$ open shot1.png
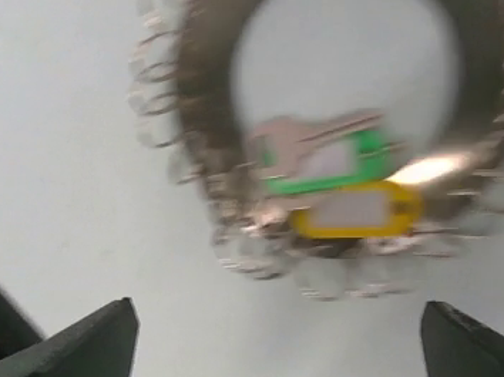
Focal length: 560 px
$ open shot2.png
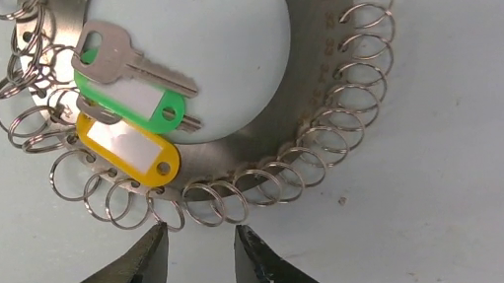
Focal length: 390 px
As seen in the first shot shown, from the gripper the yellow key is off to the right.
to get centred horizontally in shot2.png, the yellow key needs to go right.
